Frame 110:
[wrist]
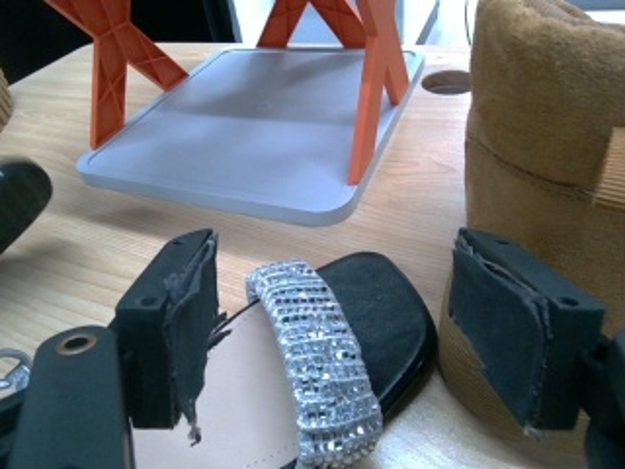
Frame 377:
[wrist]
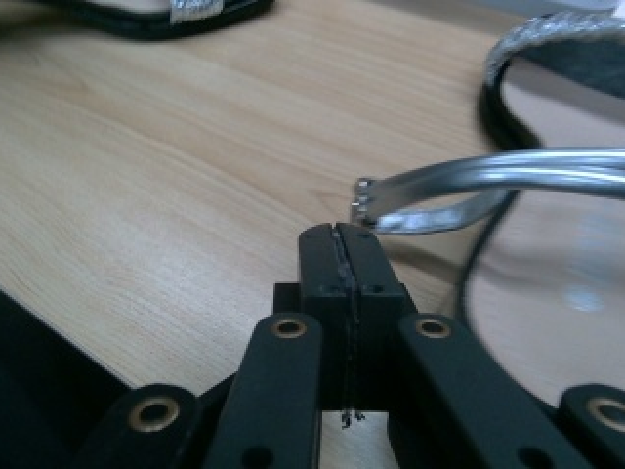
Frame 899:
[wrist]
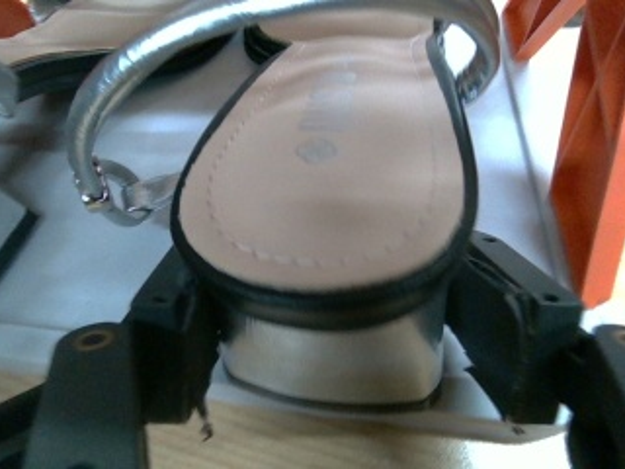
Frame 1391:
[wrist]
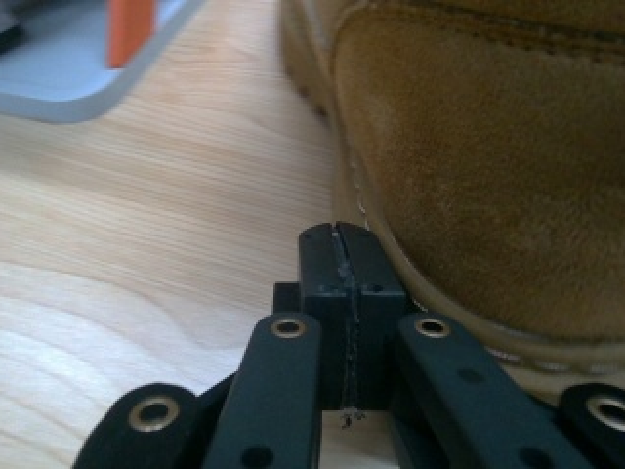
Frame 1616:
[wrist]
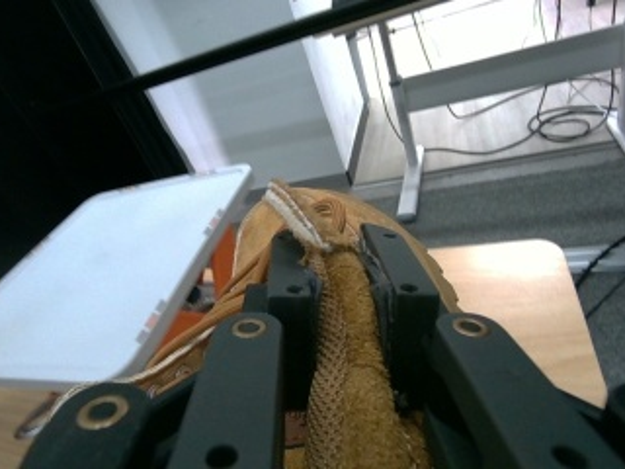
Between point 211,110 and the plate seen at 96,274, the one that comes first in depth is the plate seen at 96,274.
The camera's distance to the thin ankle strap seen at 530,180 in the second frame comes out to 99 mm.
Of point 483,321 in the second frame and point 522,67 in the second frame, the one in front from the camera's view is point 483,321 in the second frame.
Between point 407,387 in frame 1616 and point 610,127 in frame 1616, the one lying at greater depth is point 610,127 in frame 1616.
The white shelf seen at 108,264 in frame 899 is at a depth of 128 mm.
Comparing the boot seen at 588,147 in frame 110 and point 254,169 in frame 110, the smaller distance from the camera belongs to the boot seen at 588,147 in frame 110.
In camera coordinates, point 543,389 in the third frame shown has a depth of 68 mm.
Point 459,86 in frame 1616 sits 1590 mm from the camera.
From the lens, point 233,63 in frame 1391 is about 227 mm away.
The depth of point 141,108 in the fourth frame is 202 mm.
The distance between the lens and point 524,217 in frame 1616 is 1400 mm.
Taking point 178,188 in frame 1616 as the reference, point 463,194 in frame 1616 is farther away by 1137 mm.
